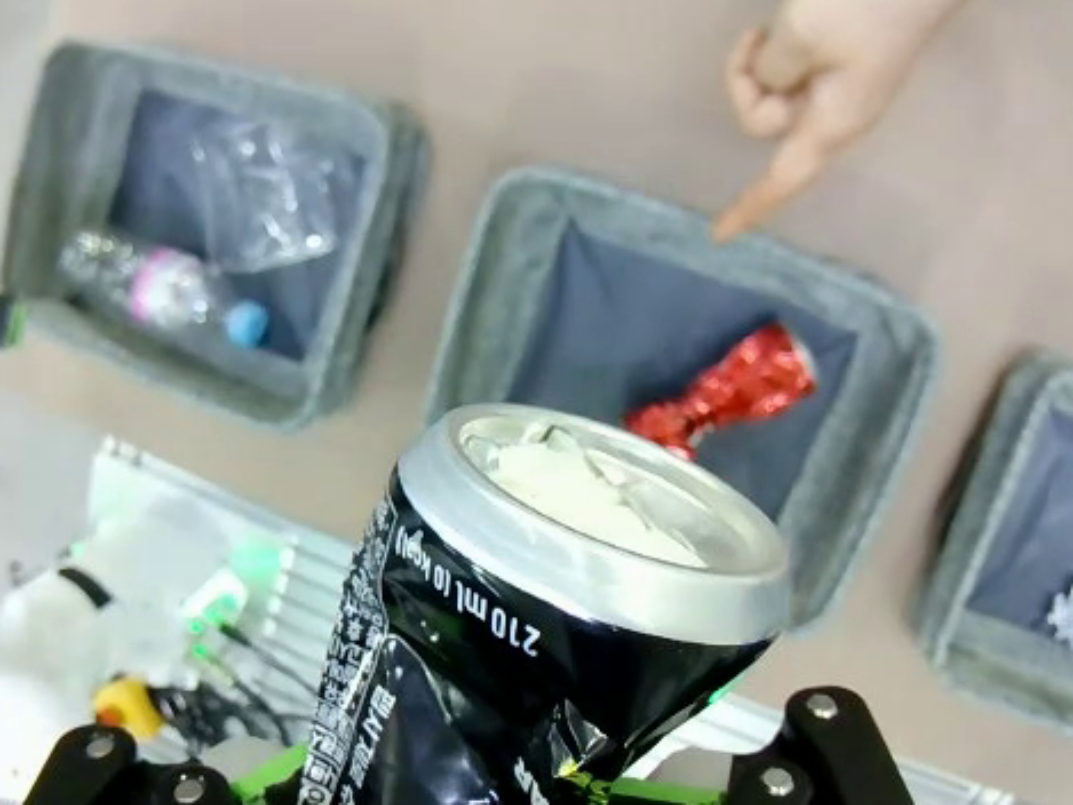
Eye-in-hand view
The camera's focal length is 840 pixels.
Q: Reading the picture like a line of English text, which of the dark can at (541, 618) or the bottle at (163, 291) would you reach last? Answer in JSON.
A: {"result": "the dark can"}
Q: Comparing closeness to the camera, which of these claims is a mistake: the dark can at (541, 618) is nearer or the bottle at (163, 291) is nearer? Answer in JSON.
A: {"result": "the bottle is nearer"}
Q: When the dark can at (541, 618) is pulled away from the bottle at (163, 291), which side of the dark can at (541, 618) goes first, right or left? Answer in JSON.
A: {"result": "right"}
